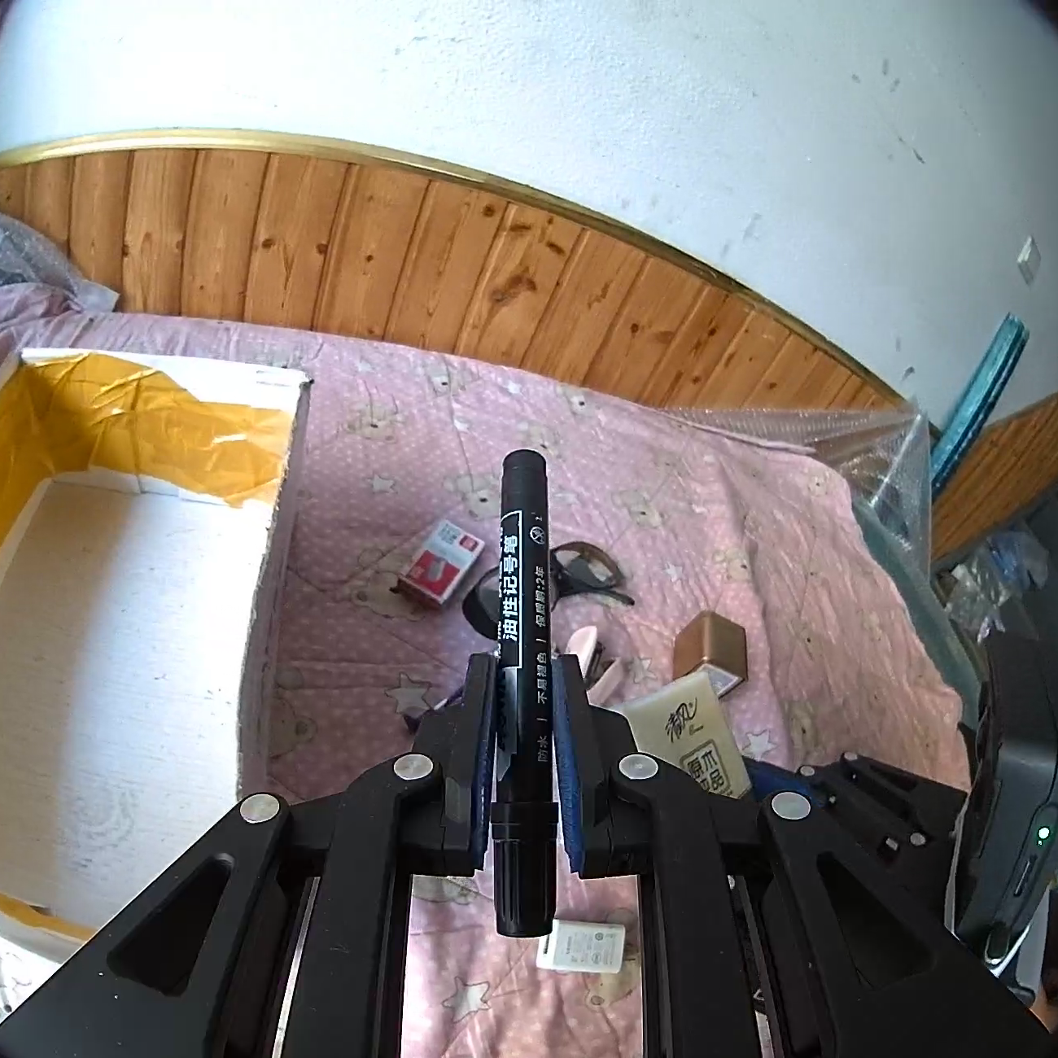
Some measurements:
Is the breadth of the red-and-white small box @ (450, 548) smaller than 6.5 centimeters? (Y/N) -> Y
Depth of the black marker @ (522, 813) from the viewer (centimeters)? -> It's roughly 10.1 centimeters from the lens.
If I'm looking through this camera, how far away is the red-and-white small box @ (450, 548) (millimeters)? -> The camera is 362 millimeters from the red-and-white small box @ (450, 548).
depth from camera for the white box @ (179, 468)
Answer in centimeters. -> That's 29.1 centimeters.
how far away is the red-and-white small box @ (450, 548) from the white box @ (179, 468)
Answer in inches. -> About 8.2 inches.
